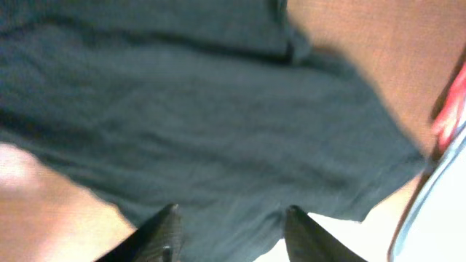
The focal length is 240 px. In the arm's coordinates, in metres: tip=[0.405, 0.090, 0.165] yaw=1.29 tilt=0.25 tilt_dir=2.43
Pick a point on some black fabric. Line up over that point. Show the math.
Black fabric: pixel (175, 100)
Where the gripper would land: (215, 130)
Gap right in the image ~ -0.042 m
Gap up in the image ~ 0.034 m
Image right, in the arm's axes = (cos(yaw), sin(yaw)) = (cos(1.29), sin(1.29)) = (0.277, 0.961)
Image up, in the arm's axes = (-sin(yaw), cos(yaw)) = (-0.961, 0.277)
Move = gap right * image right + gap up * image up = -0.042 * (0.277, 0.961) + 0.034 * (-0.961, 0.277) = (-0.044, -0.031) m
New position = tip + move = (0.405, 0.090) + (-0.044, -0.031) = (0.361, 0.059) m
Distance to move = sqrt((-0.044)**2 + (-0.031)**2) = 0.054 m
Already lined up (within 0.02 m)? 0.054 >= 0.02, so no
